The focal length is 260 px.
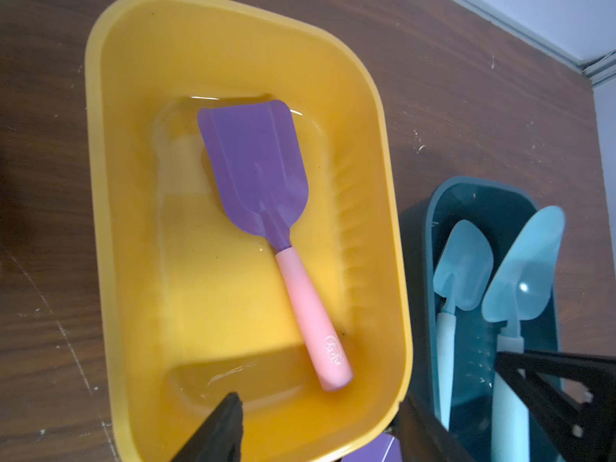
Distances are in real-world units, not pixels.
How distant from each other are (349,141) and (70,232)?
0.199 m

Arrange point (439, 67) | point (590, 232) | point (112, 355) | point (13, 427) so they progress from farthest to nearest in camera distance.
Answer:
point (590, 232)
point (439, 67)
point (13, 427)
point (112, 355)

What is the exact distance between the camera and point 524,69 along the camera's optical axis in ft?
1.361

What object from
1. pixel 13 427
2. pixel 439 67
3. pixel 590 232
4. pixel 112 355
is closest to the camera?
pixel 112 355

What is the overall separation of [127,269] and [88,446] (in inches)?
4.38

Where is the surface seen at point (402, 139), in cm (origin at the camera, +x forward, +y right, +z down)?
(29.1, 10.8, -9.6)

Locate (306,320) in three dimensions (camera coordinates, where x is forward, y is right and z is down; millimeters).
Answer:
(182, -1, 60)

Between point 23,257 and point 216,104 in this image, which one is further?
point 216,104

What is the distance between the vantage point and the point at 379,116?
181 mm

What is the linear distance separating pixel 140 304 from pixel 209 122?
0.116 m

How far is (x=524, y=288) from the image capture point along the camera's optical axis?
23.4 centimetres

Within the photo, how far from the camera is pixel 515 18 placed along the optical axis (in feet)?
1.362

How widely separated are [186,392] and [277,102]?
0.660 ft

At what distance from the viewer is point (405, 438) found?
80mm

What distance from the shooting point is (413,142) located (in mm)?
296

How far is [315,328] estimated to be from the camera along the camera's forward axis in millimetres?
178

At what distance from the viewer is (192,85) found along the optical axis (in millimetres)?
195

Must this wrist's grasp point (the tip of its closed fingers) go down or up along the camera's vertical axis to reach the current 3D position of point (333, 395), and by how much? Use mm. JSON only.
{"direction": "down", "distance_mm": 61}

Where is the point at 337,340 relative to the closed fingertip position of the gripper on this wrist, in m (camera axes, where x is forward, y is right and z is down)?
(0.085, 0.017, 0.018)

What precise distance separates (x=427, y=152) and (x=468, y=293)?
15.7cm

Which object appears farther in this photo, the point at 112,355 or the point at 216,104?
the point at 216,104

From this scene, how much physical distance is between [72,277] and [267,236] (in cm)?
12.1

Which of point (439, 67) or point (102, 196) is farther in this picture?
point (439, 67)

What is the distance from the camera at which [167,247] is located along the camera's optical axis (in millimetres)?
185

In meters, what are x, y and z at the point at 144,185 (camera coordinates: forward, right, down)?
(0.175, -0.107, -0.028)

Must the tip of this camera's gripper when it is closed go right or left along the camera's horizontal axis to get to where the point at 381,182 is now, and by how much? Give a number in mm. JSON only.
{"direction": "right", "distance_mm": 48}

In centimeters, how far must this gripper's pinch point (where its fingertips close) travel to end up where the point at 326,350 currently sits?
8.5
